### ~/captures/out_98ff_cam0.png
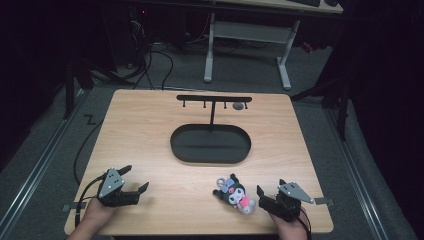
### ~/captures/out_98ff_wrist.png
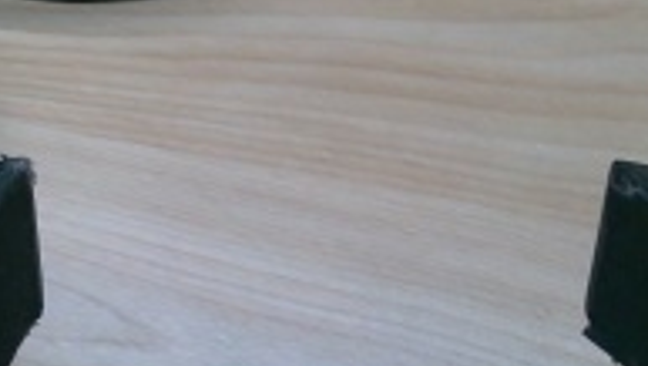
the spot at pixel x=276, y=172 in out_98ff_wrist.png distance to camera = 7 in
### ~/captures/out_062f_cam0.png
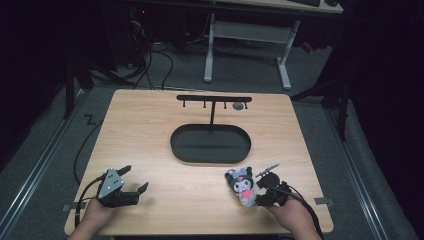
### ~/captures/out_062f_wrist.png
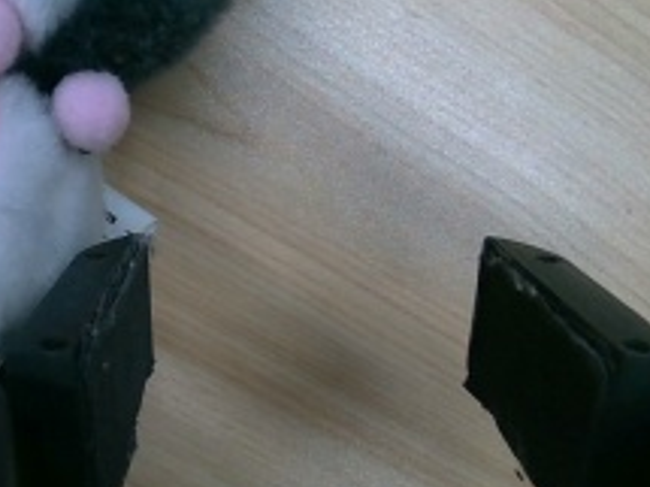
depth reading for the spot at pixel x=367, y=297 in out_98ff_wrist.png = 6 in
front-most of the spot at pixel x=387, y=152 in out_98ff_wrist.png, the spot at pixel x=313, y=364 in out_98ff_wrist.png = the spot at pixel x=313, y=364 in out_98ff_wrist.png
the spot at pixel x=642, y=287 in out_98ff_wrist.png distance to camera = 3 in
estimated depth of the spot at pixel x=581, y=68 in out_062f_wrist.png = 6 in
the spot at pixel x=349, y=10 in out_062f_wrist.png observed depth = 5 in
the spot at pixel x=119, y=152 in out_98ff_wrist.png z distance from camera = 7 in
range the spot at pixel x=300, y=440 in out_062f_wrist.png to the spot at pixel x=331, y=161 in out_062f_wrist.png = 2 in
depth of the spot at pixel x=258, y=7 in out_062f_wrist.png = 5 in
